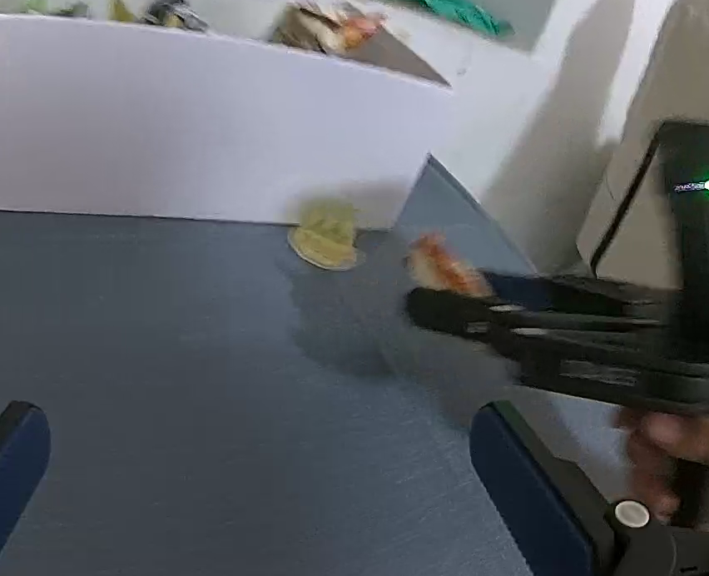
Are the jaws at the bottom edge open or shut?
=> Open
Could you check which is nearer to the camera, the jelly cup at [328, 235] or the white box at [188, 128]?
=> The white box.
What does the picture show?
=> A hand-held black gripper holds a blurry red and white item above a blue-grey surface, near a small yellowish item by a white panel.
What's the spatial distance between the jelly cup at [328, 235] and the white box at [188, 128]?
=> About 11.2 centimeters.
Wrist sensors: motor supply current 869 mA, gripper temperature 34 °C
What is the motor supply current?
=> 869 mA
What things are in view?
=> A small yellowish translucent item, a red and white item held by a black gripper, a white panel with assorted items behind it, a blue-grey surface, and part of a hand.
